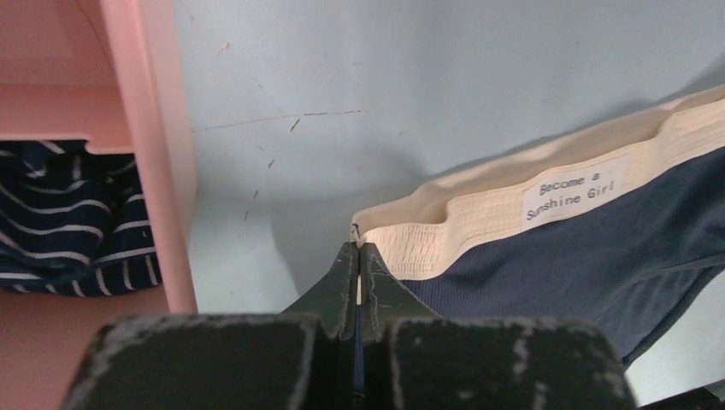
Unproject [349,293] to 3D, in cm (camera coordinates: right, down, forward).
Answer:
(-0.4, 2.2, 9.4)

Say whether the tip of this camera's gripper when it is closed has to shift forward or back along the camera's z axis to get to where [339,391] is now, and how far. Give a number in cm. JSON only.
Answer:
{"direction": "back", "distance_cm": 8.8}

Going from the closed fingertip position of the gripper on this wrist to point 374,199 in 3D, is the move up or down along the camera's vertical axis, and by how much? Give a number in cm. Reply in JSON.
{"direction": "up", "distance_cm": 2.2}

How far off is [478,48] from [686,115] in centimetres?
12.8

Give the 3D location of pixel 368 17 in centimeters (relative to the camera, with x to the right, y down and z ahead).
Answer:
(0.1, -7.5, 14.5)

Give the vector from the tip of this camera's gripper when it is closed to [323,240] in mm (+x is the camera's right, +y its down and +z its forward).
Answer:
(-19, -2, 33)

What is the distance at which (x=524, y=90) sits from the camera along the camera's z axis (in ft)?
0.585

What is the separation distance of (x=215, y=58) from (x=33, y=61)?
56 millimetres

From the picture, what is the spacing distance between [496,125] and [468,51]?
0.131 feet

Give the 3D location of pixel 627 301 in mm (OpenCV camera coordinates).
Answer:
(188, 69, 261)

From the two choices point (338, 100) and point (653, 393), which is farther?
point (653, 393)

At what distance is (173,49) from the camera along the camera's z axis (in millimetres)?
128

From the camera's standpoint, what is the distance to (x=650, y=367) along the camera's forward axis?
338 millimetres

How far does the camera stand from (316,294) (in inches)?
3.64

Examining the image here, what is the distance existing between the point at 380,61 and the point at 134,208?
109 millimetres

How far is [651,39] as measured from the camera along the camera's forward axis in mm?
186

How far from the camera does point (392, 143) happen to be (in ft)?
0.561

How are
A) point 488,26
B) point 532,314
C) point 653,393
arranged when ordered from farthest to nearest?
point 653,393 > point 532,314 > point 488,26

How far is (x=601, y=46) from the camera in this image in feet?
0.590

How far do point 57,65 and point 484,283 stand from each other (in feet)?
0.707

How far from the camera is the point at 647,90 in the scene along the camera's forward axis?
0.199m

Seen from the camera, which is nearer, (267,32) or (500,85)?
(267,32)

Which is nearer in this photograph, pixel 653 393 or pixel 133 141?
pixel 133 141

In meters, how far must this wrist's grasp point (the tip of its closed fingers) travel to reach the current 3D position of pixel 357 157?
0.045

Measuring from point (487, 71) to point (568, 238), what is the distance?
0.113 meters

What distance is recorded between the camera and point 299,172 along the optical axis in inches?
6.47

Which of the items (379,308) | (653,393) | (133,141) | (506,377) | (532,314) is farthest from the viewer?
(653,393)
